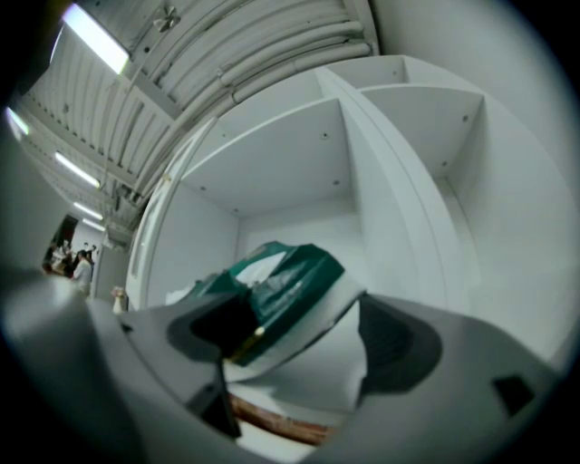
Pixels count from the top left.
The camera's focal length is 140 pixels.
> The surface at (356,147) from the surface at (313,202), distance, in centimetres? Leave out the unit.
23.3
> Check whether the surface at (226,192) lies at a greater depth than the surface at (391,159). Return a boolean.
true
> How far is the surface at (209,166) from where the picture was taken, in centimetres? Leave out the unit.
25.1
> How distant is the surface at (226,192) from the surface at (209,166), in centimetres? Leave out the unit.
9.3
